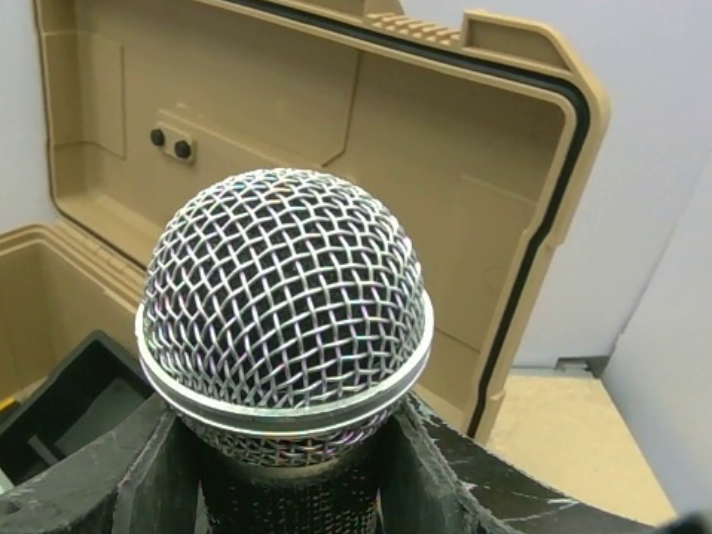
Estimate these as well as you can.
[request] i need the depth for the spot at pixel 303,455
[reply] About 10.5cm from the camera.
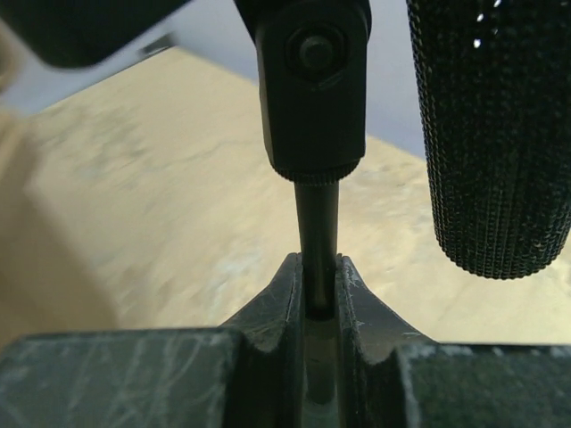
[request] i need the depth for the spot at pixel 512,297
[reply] About 28.8cm from the camera.
